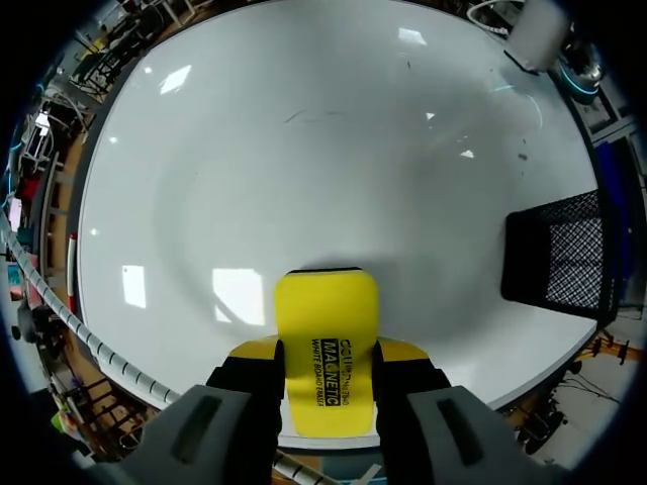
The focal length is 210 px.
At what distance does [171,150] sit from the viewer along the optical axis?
0.14 meters

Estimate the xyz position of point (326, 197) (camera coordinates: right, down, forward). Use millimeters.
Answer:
(-2, -32, 133)

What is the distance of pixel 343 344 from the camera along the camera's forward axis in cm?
9.2

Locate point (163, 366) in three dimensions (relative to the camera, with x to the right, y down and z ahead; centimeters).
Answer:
(-15.4, 11.1, 12.9)

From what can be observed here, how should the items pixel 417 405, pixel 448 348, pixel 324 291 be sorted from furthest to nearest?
1. pixel 448 348
2. pixel 324 291
3. pixel 417 405

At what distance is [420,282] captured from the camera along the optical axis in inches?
5.06

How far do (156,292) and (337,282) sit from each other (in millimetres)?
155

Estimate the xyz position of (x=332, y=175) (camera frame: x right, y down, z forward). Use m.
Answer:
(0.002, -0.047, 0.133)

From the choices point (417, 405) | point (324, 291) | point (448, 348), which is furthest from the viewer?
point (448, 348)

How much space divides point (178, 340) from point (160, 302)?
0.04 meters

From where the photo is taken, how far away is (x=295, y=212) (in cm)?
13.3

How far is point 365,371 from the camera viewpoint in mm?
91

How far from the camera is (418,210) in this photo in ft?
0.43

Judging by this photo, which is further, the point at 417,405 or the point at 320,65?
the point at 320,65

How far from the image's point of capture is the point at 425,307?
128 millimetres

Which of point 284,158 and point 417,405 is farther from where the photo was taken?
point 284,158

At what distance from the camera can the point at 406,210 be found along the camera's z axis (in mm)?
131

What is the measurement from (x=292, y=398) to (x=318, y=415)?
0.02 m

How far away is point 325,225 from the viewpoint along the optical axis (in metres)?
0.13

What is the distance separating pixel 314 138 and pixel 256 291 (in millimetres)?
111

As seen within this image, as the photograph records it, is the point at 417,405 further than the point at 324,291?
No

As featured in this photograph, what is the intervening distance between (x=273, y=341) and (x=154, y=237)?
0.14m

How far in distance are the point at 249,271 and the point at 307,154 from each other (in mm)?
87
